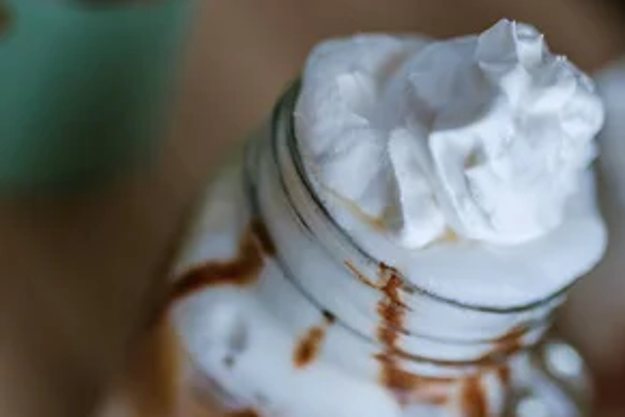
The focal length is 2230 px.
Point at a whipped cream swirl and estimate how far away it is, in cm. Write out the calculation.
Location: (449, 134)
Edges: (297, 121), (593, 147)
Size in pixels = √((593 − 297)² + (147 − 121)²) = 297 px
Physical size ≈ 6.5 cm
Distance = focal length × physical size ÷ size in pixels = 2230 × 6.5 ÷ 297 = 48.8 cm
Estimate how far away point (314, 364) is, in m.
0.52
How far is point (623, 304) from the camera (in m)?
0.66
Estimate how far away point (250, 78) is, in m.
0.70
